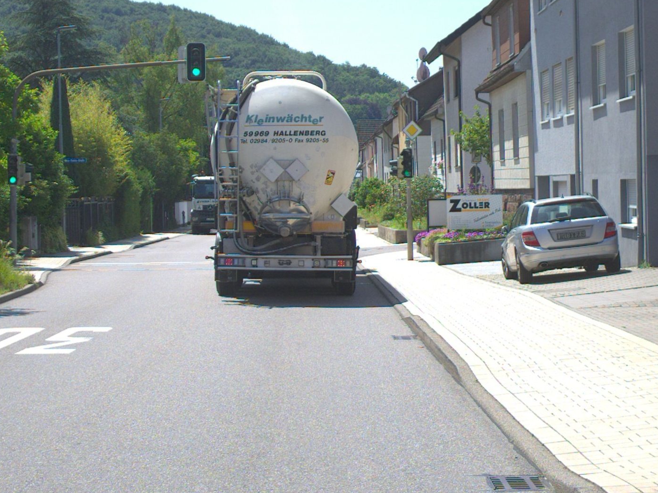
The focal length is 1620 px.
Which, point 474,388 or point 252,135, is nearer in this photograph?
point 474,388

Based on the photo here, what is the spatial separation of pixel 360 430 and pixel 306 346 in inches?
278

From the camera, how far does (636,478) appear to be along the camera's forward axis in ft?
29.3

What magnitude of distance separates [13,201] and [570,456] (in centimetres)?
3933

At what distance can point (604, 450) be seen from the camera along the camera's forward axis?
1006 centimetres

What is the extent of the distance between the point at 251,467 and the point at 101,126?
6017 centimetres

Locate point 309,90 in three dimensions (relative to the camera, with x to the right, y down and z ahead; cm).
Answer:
(-32, -257, 2684)

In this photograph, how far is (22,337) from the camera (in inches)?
781

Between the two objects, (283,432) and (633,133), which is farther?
(633,133)

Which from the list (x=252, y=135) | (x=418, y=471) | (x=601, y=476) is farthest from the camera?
(x=252, y=135)

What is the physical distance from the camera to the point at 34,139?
172 ft

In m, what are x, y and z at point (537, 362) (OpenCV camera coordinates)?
(1.98, 1.09, 15.32)

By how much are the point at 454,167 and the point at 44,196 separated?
25.3 metres

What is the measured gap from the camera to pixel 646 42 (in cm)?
2963

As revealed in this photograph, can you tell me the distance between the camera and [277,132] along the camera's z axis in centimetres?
2659

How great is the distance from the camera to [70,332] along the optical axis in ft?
68.7

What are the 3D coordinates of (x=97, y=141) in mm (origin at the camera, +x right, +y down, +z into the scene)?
(-9905, -4466, 69230)

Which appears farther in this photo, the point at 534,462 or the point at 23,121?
the point at 23,121

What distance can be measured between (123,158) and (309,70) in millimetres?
45175

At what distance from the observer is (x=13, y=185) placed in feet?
157

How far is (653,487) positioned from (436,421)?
3.88 meters

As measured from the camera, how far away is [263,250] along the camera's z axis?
2693 centimetres

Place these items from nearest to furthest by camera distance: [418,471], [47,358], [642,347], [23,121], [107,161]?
[418,471] → [642,347] → [47,358] → [23,121] → [107,161]
